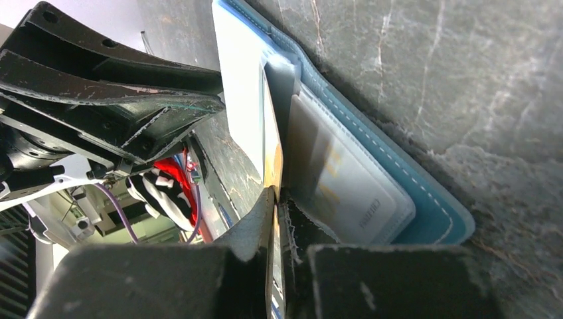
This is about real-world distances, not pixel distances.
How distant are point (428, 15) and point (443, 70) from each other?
13 mm

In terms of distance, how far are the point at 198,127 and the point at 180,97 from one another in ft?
0.72

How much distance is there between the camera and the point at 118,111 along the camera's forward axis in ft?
0.62

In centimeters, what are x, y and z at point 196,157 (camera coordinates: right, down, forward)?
(-13.0, -0.4, 44.6)

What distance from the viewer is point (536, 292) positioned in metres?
0.06

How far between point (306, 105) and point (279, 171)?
3.3 centimetres

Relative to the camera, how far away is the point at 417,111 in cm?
7.4

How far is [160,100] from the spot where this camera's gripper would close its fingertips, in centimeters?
9.5

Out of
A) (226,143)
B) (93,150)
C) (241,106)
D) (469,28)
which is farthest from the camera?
(226,143)

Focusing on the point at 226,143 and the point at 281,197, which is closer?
the point at 281,197

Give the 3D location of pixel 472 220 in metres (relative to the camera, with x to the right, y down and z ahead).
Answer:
(0.048, 0.015, 0.070)

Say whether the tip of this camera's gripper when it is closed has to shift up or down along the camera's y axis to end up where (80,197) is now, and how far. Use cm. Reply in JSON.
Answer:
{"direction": "down", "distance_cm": 8.9}

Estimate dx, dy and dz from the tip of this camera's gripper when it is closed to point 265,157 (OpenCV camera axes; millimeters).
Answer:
(-7, -19, 10)

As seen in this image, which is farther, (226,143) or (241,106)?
(226,143)

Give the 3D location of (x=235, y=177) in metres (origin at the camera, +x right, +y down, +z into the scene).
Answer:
(-0.046, 0.018, 0.293)

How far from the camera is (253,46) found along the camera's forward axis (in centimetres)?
12.5

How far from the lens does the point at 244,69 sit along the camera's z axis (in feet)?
0.47

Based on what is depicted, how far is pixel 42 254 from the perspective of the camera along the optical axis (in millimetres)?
2888

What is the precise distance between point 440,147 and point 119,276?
2.86 inches

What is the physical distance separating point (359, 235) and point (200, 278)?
0.08 m

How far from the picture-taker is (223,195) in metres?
0.39

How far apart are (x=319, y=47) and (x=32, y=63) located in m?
0.16

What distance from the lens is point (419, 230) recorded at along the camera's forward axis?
0.08m

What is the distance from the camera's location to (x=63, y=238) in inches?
28.80

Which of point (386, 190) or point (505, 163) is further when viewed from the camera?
point (386, 190)

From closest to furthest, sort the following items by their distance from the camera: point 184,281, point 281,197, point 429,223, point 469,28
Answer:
point 184,281
point 469,28
point 429,223
point 281,197

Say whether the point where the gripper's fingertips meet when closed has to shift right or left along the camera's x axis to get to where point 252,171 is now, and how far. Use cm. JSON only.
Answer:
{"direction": "left", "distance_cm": 2.0}
